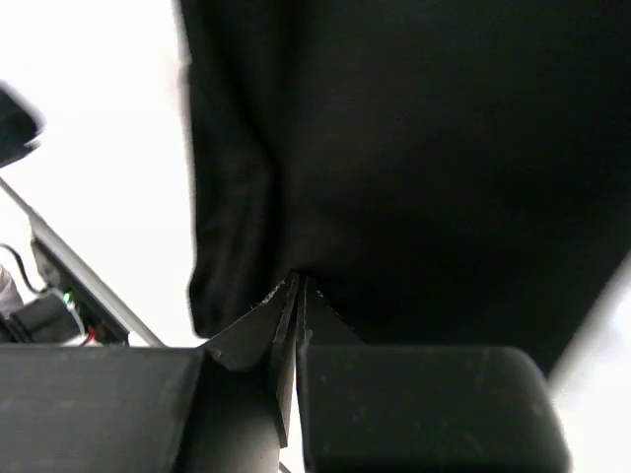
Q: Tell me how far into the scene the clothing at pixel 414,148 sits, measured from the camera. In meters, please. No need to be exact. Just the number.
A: 0.12
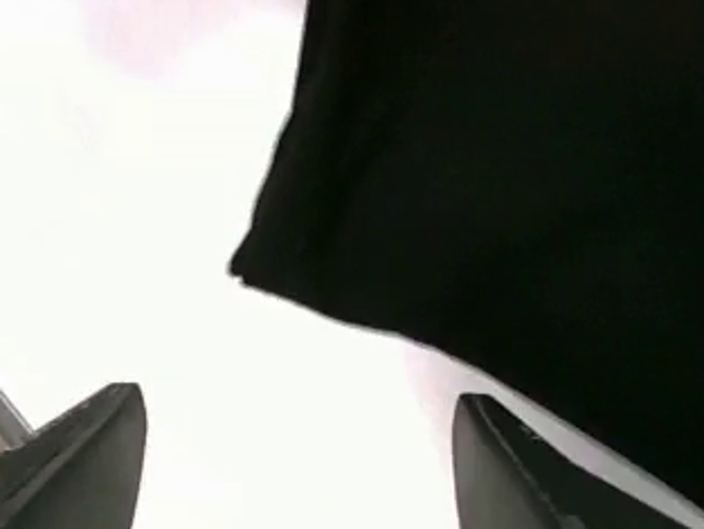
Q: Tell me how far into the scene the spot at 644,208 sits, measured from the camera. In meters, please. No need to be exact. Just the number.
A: 0.19
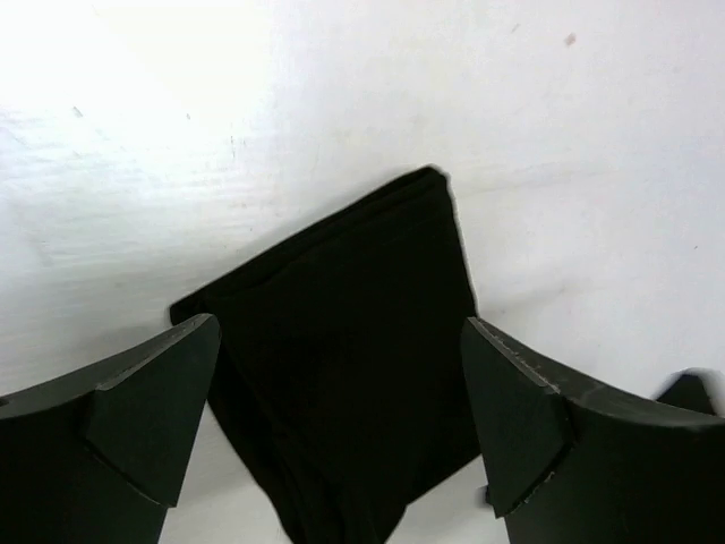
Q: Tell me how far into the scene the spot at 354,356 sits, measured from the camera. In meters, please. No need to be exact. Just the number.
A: 0.25
